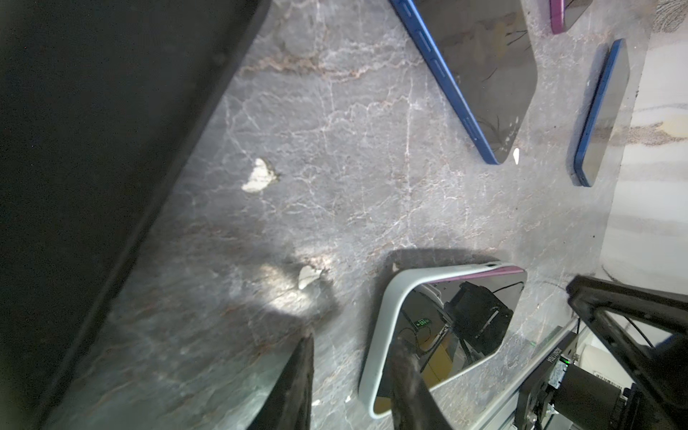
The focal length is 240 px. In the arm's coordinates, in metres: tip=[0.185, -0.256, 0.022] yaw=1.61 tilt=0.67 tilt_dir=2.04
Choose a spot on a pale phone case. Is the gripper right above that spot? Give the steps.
Pale phone case: at (382, 327)
Where the gripper would land: (328, 328)
Error right in the image ≈ 0.024 m
Error up in the image ≈ -0.004 m
Image right, in the arm's axes = (cos(yaw), sin(yaw)) = (cos(1.61), sin(1.61)) = (-0.039, 0.999)
Image up, in the arm's axes = (-sin(yaw), cos(yaw)) = (-0.999, -0.039)
Move = error right * image right + error up * image up = 0.024 * (-0.039, 0.999) + (-0.004) * (-0.999, -0.039) = (0.003, 0.024) m
Target = tip + move = (0.185, -0.256) + (0.003, 0.024) = (0.188, -0.232) m
Length of the move = sqrt(0.003^2 + 0.024^2) = 0.024 m
Lined up (within 0.02 m)? 0.024 >= 0.02, so no
